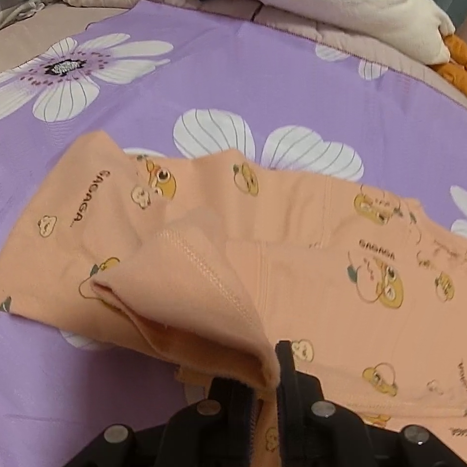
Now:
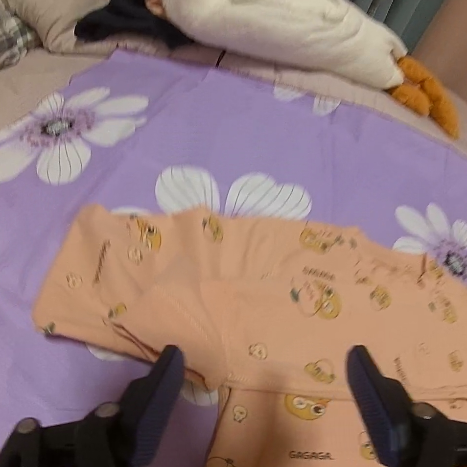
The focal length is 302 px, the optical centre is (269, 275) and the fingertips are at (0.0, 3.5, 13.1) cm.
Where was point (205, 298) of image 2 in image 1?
[235, 263]
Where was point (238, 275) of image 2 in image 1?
[278, 240]
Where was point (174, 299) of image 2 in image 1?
[192, 253]
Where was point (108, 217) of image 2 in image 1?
[111, 146]
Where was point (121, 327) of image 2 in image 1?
[107, 289]
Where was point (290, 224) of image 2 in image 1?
[342, 185]
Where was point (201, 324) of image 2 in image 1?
[232, 293]
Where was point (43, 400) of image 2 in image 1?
[3, 396]
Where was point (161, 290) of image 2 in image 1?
[175, 237]
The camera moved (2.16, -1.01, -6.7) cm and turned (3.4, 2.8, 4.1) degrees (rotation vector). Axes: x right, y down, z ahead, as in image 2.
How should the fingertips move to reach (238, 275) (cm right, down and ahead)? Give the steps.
Same point in image 1: (278, 240)
Lens distortion: small
With the camera's turn undone = (278, 240) rotated by (-3.4, -2.8, -4.1) degrees = (261, 258)
Shift in x = 261 - 238 = 23 px
Pixels from centre = 261 - 269 = -8 px
Depth = (focal length · move right - pixels from centre · move ahead) / shift = (302 · 2.16 - (-8) · (-6.7)) / 23 = (652.32 - 53.6) / 23 = 598.72 / 23 = 26.0 cm
Right of the camera = (x - centre x) · depth / focal length = (238 - 269) · 26.0 / 302 = -2.7 cm
Down from the camera = (y - centre y) · depth / focal length = (275 - 275) · 26.0 / 302 = 0.0 cm
From the fingertips = (right, down, depth) - fingertips = (-2.7, 0.0, 26.0) - (0.0, 3.5, 13.1) = (-2.7, -3.5, 12.9) cm
Between the fingers? no
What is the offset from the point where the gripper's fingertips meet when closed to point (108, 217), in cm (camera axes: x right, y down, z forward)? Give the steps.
Same point in image 1: (111, 146)
Lens distortion: too large to triangulate
Depth ≈ 24.0 cm
Right of the camera ≈ -14.5 cm
Down from the camera ≈ -5.2 cm
From the fingertips = (right, down, depth) - fingertips = (-14.5, -5.2, 24.0) - (0.0, 3.5, 13.1) = (-14.5, -8.7, 10.9) cm
Between the fingers? no
